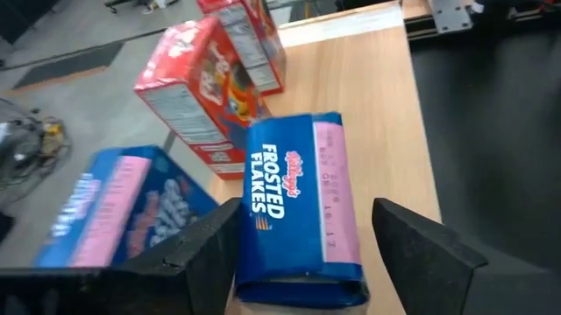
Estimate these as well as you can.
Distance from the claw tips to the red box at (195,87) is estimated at 11.5 cm.
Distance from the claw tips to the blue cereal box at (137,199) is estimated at 7.6 cm.
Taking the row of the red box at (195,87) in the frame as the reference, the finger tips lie below it.
